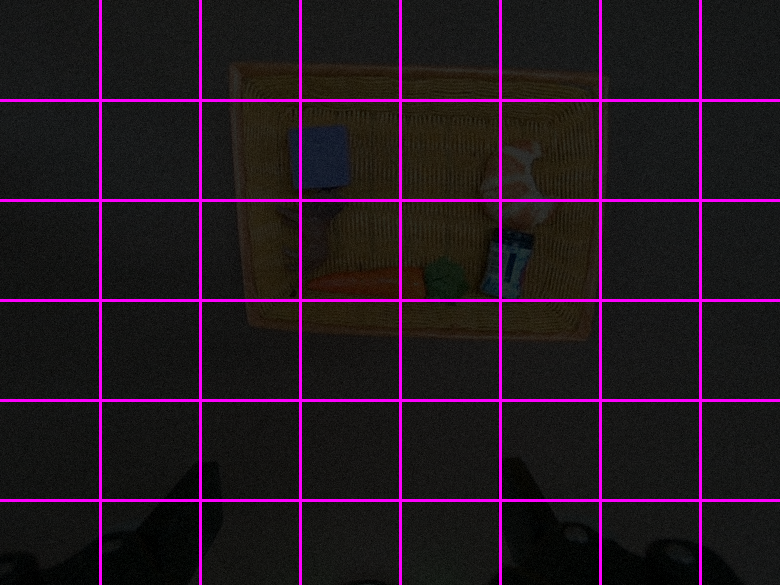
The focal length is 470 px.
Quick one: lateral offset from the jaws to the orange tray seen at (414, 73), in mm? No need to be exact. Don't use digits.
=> right thirty-six millimetres
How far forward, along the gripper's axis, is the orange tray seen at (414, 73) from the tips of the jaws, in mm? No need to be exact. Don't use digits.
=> three hundred forty-one millimetres
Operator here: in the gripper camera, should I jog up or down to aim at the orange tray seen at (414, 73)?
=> up
